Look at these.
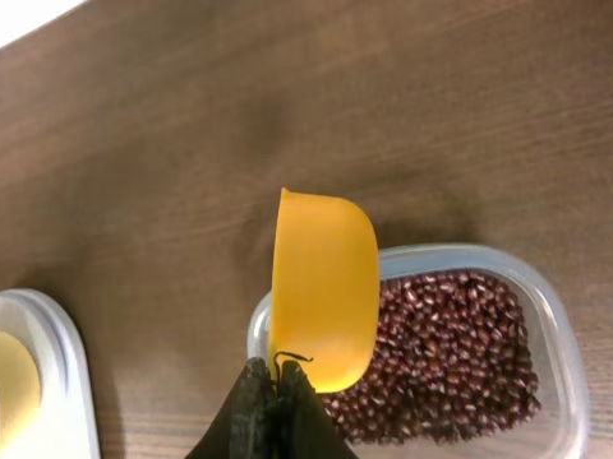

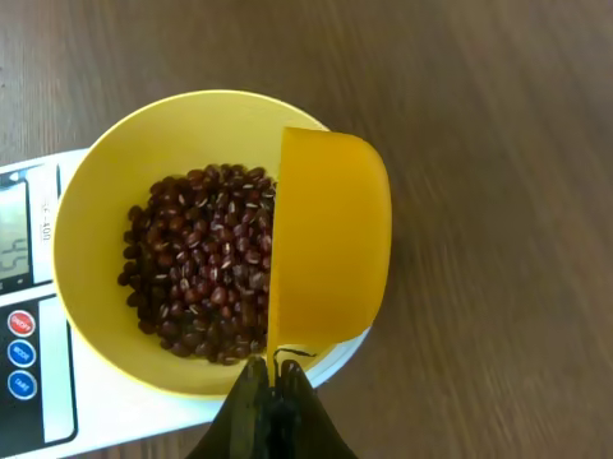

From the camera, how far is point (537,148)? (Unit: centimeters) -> It's 29.0 cm away.
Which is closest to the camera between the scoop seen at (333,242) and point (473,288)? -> The scoop seen at (333,242), by the look of it.
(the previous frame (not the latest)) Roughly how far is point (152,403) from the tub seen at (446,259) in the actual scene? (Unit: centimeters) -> My estimate is 27.7 cm.
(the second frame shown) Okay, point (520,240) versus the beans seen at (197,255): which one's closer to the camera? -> That's the beans seen at (197,255).
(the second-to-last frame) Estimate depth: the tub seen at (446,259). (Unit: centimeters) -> I'd say 20.9 cm.
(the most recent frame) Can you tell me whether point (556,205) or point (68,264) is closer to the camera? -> It's point (68,264).
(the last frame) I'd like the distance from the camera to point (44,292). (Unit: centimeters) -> Looks like 19.5 cm.
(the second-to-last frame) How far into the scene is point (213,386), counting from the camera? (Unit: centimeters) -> The camera is 32.7 cm from point (213,386).
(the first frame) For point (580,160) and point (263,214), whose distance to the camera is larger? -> Looks like point (263,214).
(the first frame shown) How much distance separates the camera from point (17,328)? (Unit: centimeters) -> 34.3 cm or so.
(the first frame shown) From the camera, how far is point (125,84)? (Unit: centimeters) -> 36.5 cm, roughly.
